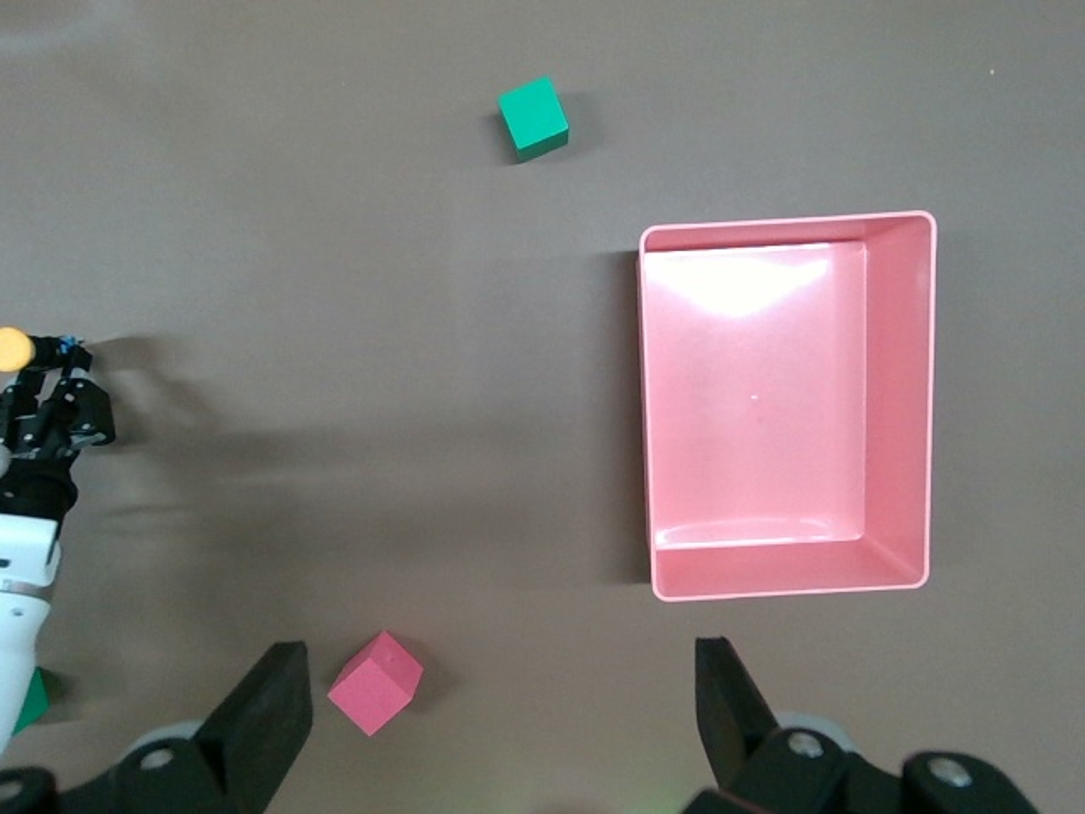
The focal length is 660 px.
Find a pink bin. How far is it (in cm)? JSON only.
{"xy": [789, 329], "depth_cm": 63.9}
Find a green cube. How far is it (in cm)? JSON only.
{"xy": [533, 111], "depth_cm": 56.9}
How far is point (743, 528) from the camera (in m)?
0.667
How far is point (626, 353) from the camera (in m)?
0.646
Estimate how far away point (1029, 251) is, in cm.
62.5
